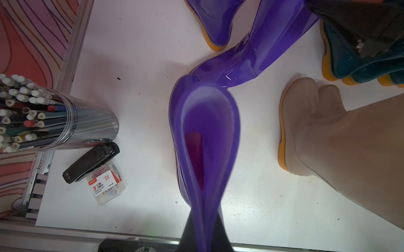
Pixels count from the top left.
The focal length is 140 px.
Q1. Jaw opening for the stapler @ (91, 161)?
A1. ~35 mm

Q2. The pencil cup @ (44, 118) and the stapler @ (91, 161): which of them is farther from the lens?
A2. the stapler

Q3. What is the depth value of the paper-clip box @ (107, 183)?
A3. ~301 mm

